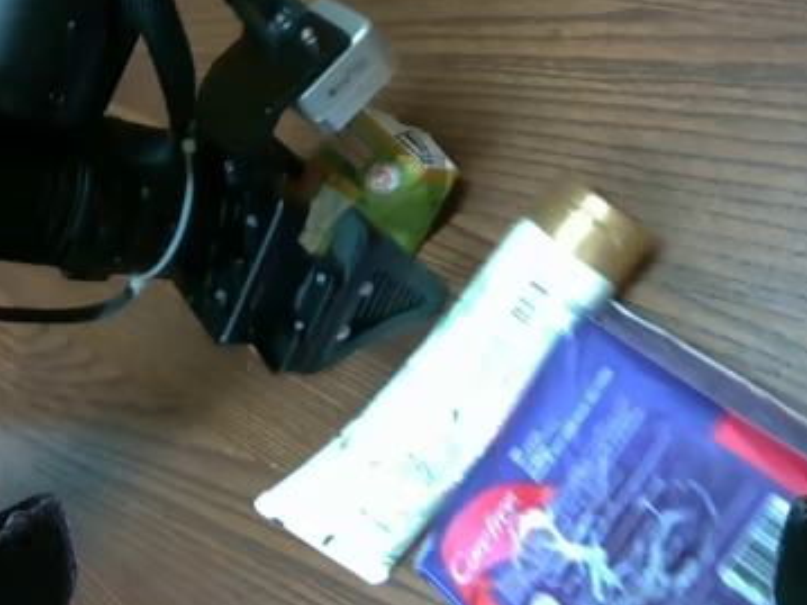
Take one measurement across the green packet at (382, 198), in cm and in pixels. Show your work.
True size ≈ 6.5 cm
Edge pixels: (311, 163), (431, 223)
Size in the image = sqrt((431 - 311)^2 + (223 - 163)^2) = 134 px
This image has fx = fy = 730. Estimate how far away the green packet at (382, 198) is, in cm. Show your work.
Distance = focal length * true size / size in the image = 730 * 6.5 / 134 = 35.4 cm
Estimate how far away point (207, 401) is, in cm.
43.1
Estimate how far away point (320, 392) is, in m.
0.394
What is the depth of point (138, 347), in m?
0.467
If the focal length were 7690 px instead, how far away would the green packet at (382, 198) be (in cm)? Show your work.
Distance = focal length * true size / size in the image = 7690 * 6.5 / 134 = 373.0 cm
